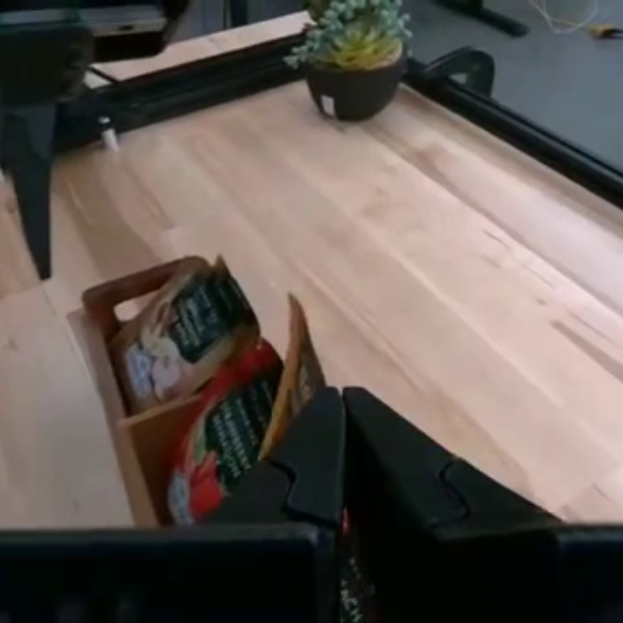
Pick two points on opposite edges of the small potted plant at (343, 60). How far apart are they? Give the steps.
Actual span ≈ 11.2 cm
Opposite edges: (286, 60), (405, 60)
Span in the image = 405 - 286 = 119 px
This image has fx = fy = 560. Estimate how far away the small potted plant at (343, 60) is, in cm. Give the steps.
Distance = focal length × actual span / span in the image = 560 × 11.2 / 119 = 52.7 cm
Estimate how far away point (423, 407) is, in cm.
32.0
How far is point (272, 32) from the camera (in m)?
0.701
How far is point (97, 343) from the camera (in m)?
0.306
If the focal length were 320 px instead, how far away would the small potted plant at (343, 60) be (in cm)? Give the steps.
Distance = focal length × actual span / span in the image = 320 × 11.2 / 119 = 30.1 cm
